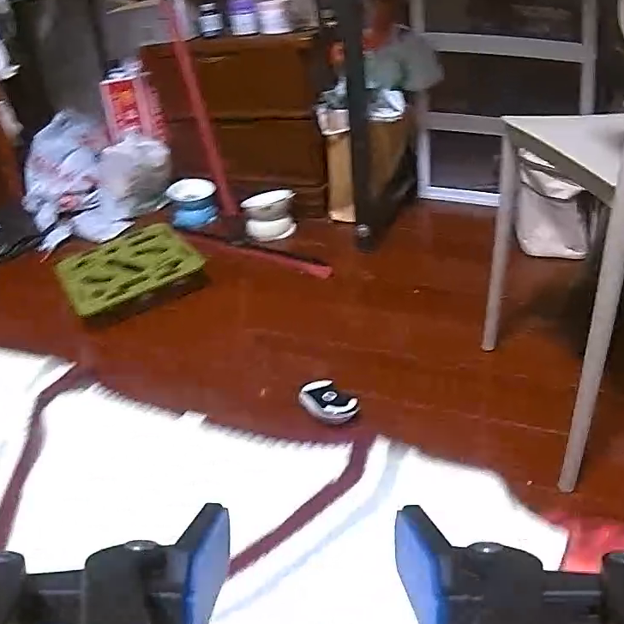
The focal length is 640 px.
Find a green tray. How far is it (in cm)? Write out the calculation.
Location: (128, 272)
Opposite edges: (67, 297), (193, 248)
Span in the image = √((193 - 67)² + (297 - 248)²) = 135 px
Real span ≈ 30.7 cm
Depth = focal length × real span / span in the image = 640 × 30.7 / 135 = 145.5 cm
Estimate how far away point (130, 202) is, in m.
1.692
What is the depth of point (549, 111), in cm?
137.9
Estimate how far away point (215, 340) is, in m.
1.231
